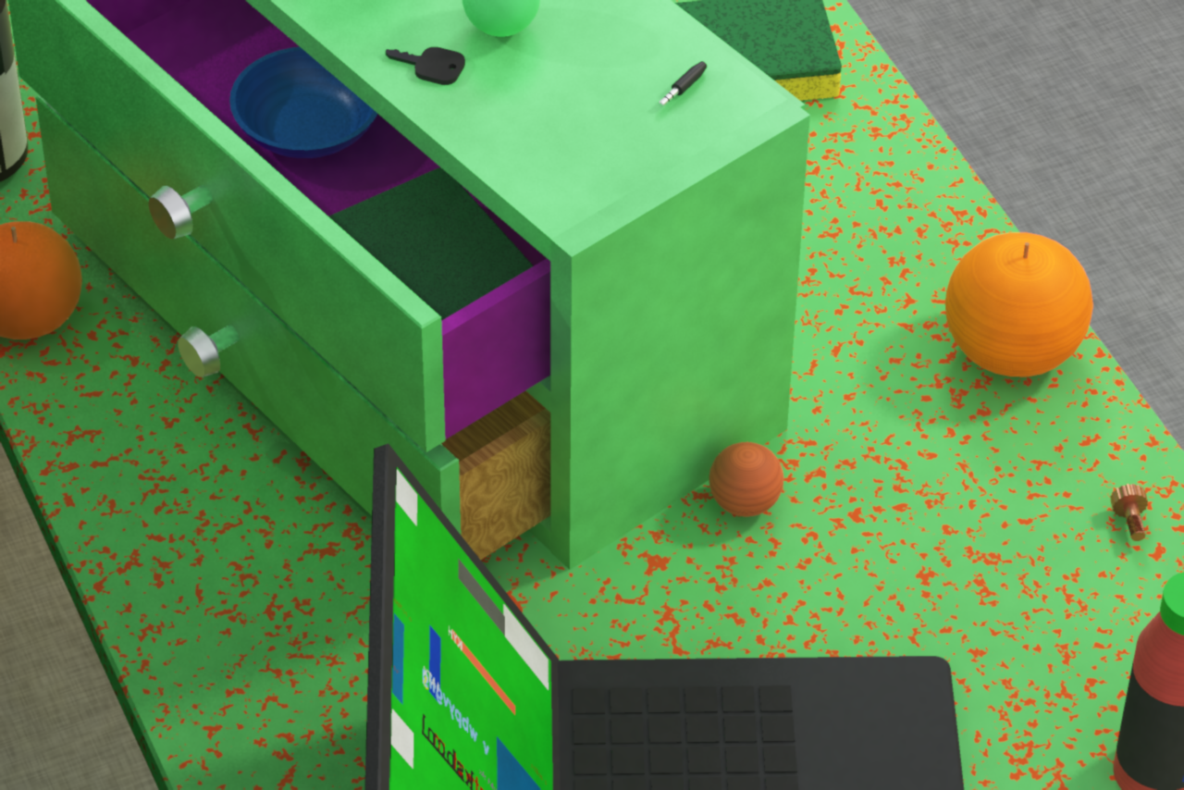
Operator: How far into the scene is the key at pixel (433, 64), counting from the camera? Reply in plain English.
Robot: Maybe 181 cm.
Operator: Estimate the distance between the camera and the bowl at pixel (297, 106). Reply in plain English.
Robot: Approximately 195 cm.
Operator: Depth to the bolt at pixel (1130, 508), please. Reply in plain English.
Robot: About 192 cm.
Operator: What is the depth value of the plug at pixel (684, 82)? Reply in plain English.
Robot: 180 cm.
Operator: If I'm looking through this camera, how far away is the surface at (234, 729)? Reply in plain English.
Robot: The depth is 183 cm.
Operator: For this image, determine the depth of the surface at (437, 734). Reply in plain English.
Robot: Maybe 166 cm.
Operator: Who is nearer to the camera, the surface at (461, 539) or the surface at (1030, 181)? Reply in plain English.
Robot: The surface at (461, 539).
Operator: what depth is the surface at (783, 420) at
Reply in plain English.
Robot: It's about 196 cm away.
